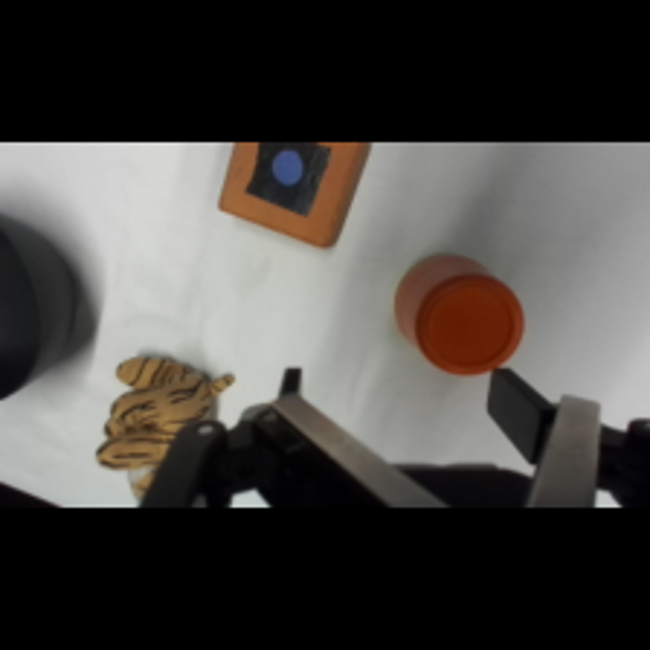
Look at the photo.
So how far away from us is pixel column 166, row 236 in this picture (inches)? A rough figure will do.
12in
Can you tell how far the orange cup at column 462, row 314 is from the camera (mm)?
209mm
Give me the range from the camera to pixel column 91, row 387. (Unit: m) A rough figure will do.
0.35m
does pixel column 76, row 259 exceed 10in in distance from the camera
Yes
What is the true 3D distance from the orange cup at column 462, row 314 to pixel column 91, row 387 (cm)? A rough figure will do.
35cm
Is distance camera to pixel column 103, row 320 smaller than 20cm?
No
